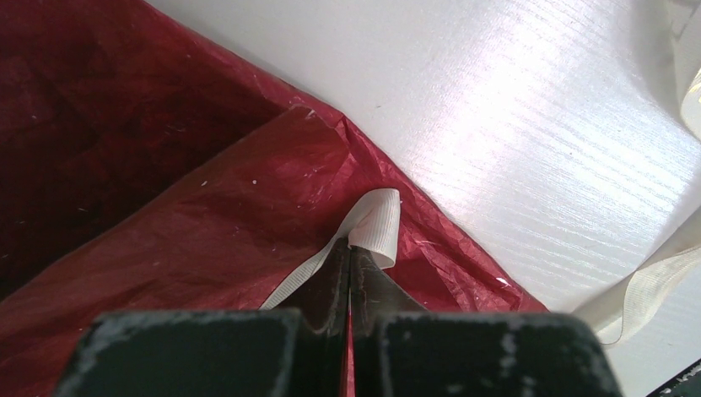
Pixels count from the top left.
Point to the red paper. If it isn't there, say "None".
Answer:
(x=164, y=209)
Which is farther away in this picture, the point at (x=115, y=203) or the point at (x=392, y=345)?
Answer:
The farther one is the point at (x=115, y=203).
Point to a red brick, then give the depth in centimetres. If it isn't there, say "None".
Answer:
None
